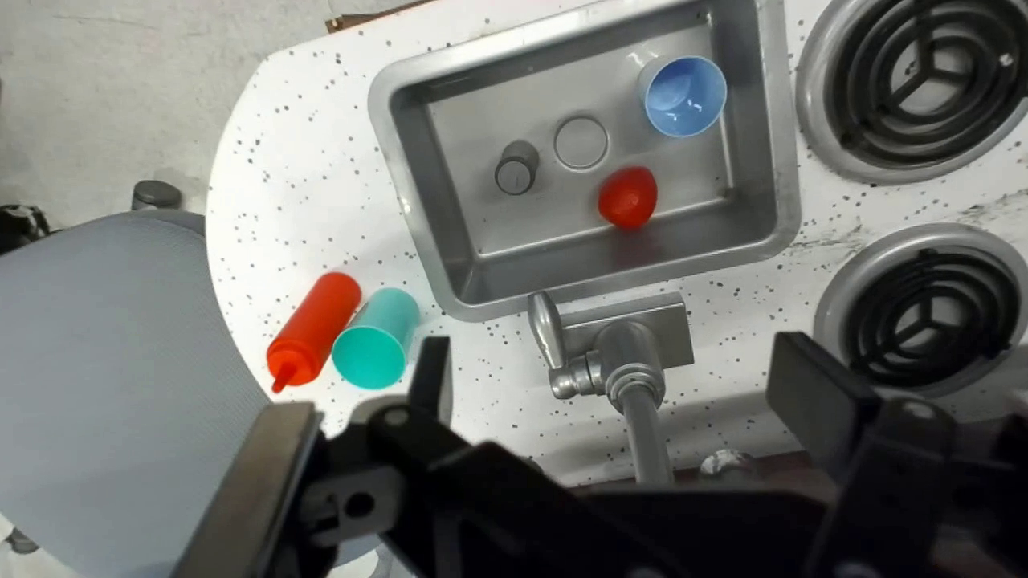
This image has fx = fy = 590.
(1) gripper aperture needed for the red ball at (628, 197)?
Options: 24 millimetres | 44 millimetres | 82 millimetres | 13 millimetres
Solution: 44 millimetres
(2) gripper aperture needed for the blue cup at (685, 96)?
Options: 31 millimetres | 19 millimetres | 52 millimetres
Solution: 52 millimetres
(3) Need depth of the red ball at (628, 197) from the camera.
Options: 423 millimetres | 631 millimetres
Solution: 423 millimetres
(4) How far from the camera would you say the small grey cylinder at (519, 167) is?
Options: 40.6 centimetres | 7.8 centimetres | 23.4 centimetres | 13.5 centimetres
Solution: 40.6 centimetres
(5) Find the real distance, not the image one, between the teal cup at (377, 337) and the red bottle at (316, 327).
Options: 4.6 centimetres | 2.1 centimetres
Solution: 4.6 centimetres
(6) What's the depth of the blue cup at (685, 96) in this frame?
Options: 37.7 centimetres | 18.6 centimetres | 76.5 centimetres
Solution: 37.7 centimetres
